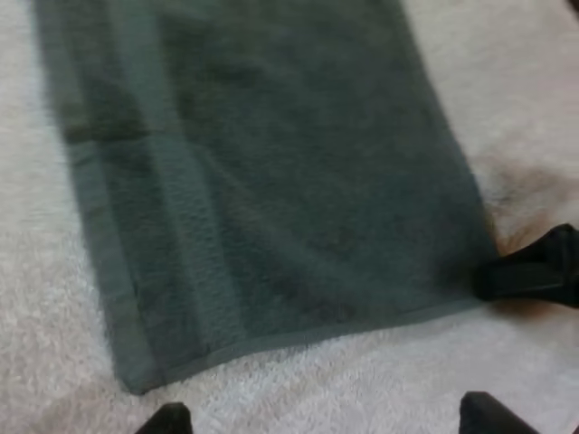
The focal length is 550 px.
Is pixel (x=118, y=236) farther from the camera than pixel (x=335, y=130)? Answer: No
Pixel (x=343, y=413) is how far from the camera in cm? Answer: 28.7 centimetres
What distance separates pixel (x=118, y=236) from pixel (x=148, y=227) in cm? Answer: 1.5 centimetres
Not the pixel distance, the real one: how far is pixel (x=13, y=78) from pixel (x=406, y=318) in cm? Answer: 24.8 centimetres
How far does the camera sit from pixel (x=148, y=227) in cm? Answer: 27.4 centimetres
depth of pixel (x=61, y=232)
Report lengths in cm. Answer: 25.9 centimetres
Depth comparison between pixel (x=406, y=318) and pixel (x=13, y=78): which is farther? Answer: Pixel (x=406, y=318)
